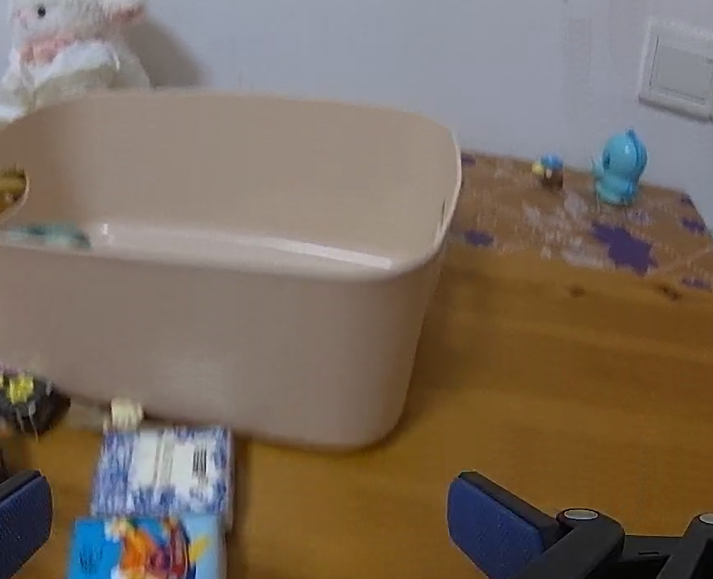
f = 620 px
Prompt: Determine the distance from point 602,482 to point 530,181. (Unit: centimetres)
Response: 35.8 cm

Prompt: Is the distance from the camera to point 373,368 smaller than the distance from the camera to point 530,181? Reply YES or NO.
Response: YES

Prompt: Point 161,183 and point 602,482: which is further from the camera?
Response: point 161,183

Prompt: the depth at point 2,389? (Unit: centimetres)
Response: 29.4 cm

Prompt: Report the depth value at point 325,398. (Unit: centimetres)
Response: 27.3 cm

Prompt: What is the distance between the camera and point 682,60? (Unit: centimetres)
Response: 54.0 cm

